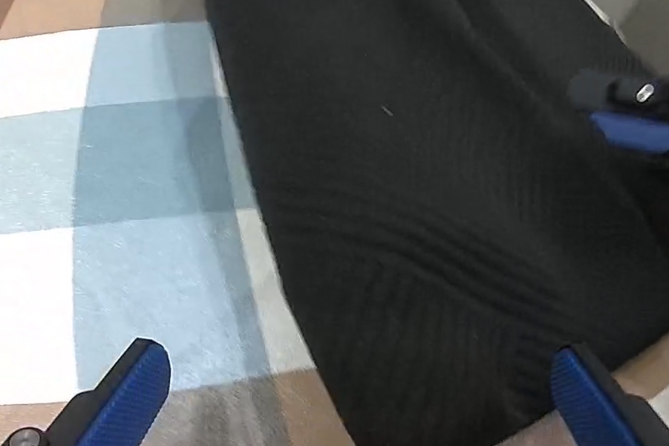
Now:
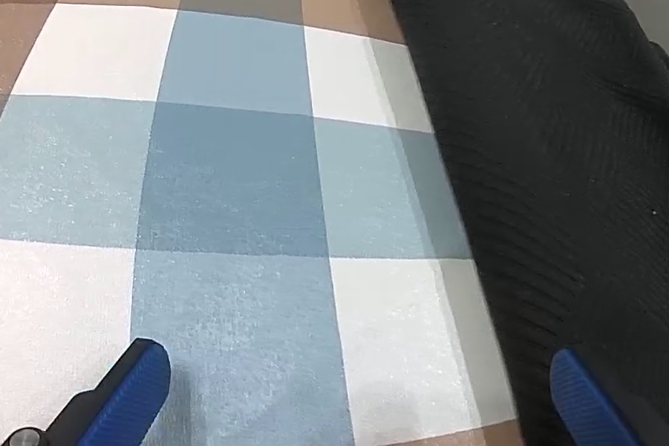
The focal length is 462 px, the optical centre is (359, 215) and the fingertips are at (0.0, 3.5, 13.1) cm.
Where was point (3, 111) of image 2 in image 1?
out of view
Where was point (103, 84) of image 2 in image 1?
[39, 100]
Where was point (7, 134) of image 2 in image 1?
out of view
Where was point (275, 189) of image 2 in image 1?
[189, 160]
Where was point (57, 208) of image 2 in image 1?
[8, 205]
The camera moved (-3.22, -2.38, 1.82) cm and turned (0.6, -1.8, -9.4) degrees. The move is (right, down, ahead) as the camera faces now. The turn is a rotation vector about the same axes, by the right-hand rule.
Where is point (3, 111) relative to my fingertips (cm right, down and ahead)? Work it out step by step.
Same point in image 1: out of view, so can't triangulate
Estimated depth ≈ 15.1 cm
Right of the camera ≈ -15.3 cm
Down from the camera ≈ -4.4 cm
From the fingertips = (right, down, depth) - fingertips = (-15.3, -4.4, 15.1) - (0.0, 3.5, 13.1) = (-15.3, -7.9, 2.0) cm
Between the fingers? no
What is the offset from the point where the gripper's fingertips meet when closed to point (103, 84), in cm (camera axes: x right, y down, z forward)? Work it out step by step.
Same point in image 1: (39, 100)
Lens distortion: too large to triangulate
Estimated depth ≈ 17.8 cm
Right of the camera ≈ -11.5 cm
Down from the camera ≈ -5.9 cm
From the fingertips = (right, down, depth) - fingertips = (-11.5, -5.9, 17.8) - (0.0, 3.5, 13.1) = (-11.5, -9.4, 4.7) cm
Between the fingers? no
